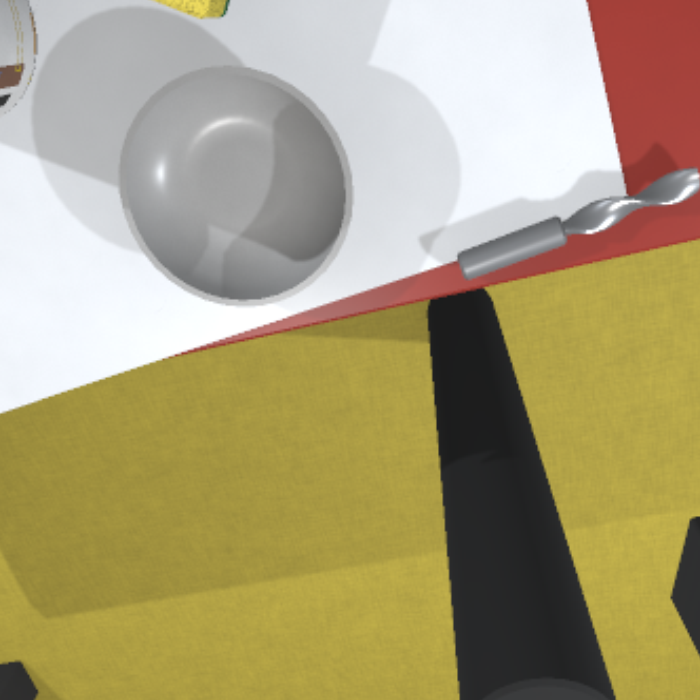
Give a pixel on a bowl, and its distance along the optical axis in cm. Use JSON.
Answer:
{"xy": [235, 186], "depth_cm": 34.2}

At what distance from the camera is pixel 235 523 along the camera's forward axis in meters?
1.239

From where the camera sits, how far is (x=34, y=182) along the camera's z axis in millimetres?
350

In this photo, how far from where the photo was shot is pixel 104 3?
12.70 inches

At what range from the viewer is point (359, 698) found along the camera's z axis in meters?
1.368

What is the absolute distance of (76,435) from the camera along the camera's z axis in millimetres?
1194

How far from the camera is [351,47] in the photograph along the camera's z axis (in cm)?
32.3

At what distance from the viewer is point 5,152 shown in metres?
0.346
